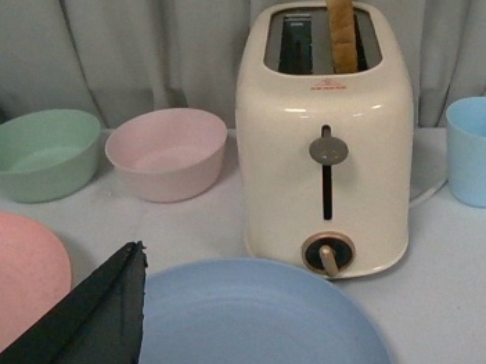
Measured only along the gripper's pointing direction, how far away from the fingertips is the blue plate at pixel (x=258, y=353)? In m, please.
0.17 m

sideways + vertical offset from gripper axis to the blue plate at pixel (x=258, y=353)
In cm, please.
left 4 cm / down 26 cm

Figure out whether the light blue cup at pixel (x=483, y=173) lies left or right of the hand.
right

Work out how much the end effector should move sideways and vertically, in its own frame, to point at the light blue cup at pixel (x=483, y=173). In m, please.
right 0.15 m / down 0.21 m

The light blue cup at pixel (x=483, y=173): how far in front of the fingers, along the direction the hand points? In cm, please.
32 cm

